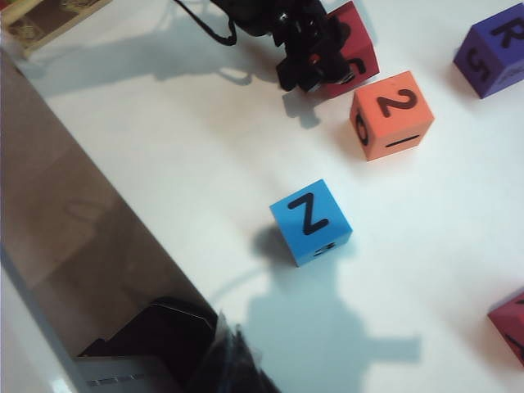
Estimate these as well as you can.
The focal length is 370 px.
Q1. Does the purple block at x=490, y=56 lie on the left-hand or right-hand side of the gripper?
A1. Right

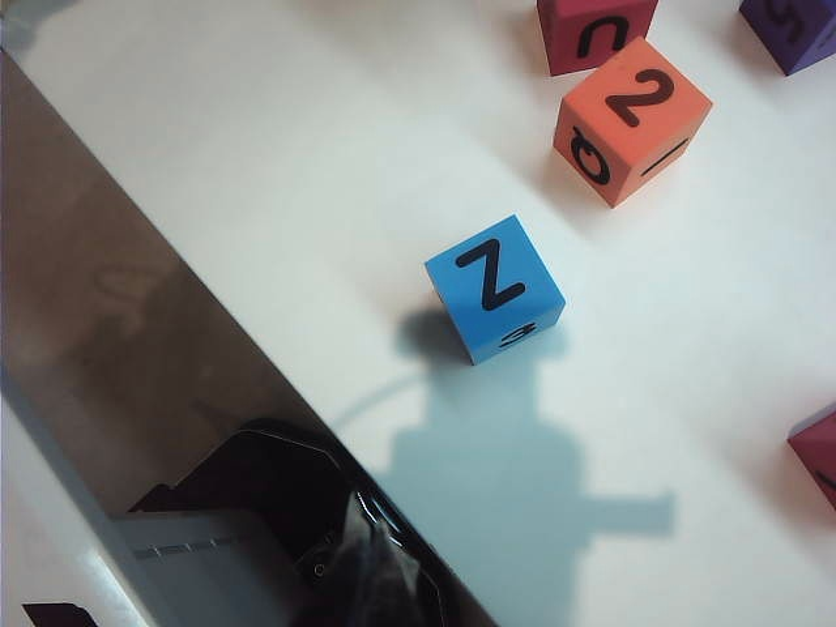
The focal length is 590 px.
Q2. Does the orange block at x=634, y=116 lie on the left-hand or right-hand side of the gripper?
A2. Right

